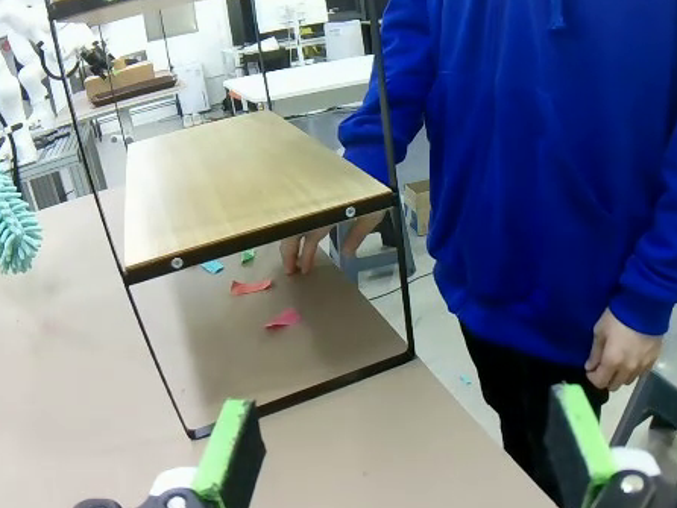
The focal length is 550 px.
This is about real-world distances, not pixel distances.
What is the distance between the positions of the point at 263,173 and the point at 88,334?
0.981 ft

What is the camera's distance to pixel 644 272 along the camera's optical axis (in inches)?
16.44

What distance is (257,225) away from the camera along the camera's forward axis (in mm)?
380

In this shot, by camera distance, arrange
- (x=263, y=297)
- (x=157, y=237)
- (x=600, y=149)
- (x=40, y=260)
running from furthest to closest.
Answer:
(x=40, y=260)
(x=263, y=297)
(x=600, y=149)
(x=157, y=237)

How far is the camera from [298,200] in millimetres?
411

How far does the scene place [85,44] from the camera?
7.144ft

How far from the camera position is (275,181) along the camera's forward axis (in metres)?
0.462

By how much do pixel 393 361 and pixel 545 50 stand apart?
0.302m

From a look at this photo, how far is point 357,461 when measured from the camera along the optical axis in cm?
38.4

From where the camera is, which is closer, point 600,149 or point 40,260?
point 600,149

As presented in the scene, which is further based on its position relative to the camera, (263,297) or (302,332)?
(263,297)

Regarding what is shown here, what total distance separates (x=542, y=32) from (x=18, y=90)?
230.1 centimetres

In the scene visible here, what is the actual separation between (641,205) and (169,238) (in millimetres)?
396

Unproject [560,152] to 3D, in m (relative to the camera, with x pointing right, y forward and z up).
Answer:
(0.196, 0.449, 0.090)

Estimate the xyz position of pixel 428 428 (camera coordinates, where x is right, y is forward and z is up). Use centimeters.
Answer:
(6.8, 40.1, -13.5)

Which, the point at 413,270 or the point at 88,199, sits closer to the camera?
the point at 88,199

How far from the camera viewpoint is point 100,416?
46.2 cm

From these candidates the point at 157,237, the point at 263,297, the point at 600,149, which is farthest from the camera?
the point at 263,297

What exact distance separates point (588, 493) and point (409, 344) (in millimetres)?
399

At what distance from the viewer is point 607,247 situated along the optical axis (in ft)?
1.533

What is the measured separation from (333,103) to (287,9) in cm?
393.2

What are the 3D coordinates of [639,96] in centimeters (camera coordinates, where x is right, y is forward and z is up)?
(24.4, 38.4, 13.0)

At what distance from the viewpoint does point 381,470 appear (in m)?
0.371
